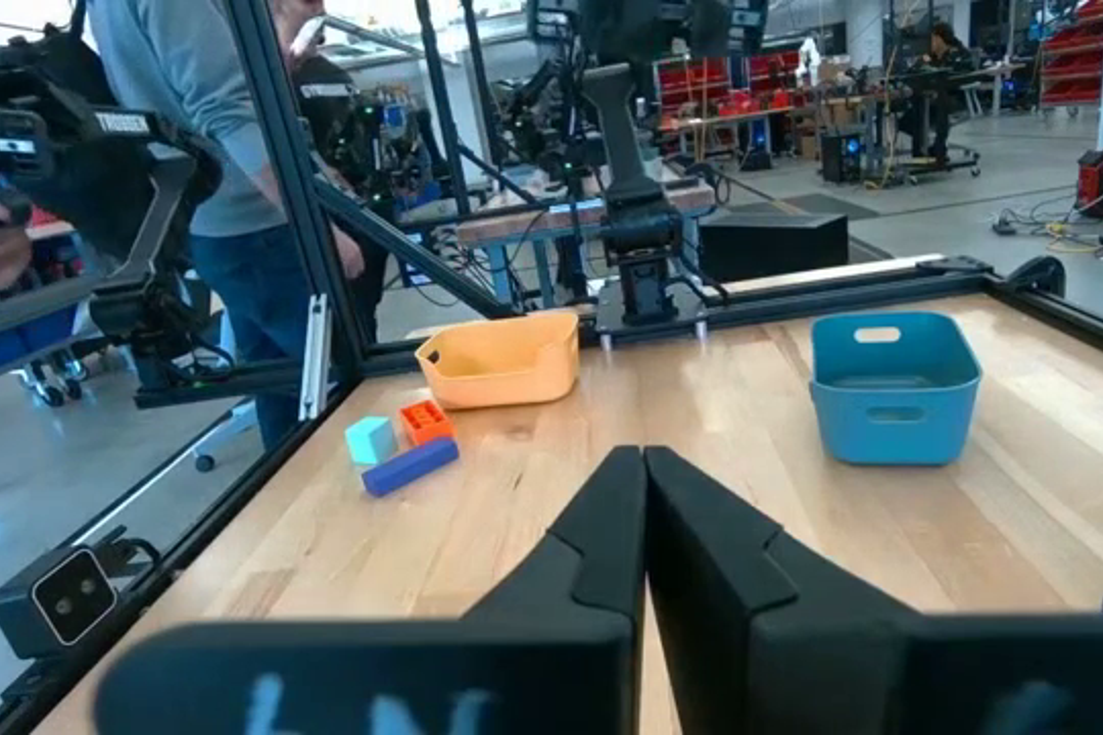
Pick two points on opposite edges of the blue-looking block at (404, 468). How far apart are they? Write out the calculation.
Actual size ≈ 7.6 cm
Opposite edges: (366, 488), (453, 444)
Size in the image = sqrt((453 - 366)^2 + (488 - 444)^2) = 97 px
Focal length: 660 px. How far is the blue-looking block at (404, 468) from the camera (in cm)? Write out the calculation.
Distance from the camera = focal length * actual size / size in the image = 660 * 7.6 / 97 = 51.7 cm
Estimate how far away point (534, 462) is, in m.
0.518
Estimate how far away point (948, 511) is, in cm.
38.2
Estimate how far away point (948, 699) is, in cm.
3.5
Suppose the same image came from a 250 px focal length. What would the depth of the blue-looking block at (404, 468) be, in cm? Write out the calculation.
Distance from the camera = focal length * actual size / size in the image = 250 * 7.6 / 97 = 19.6 cm
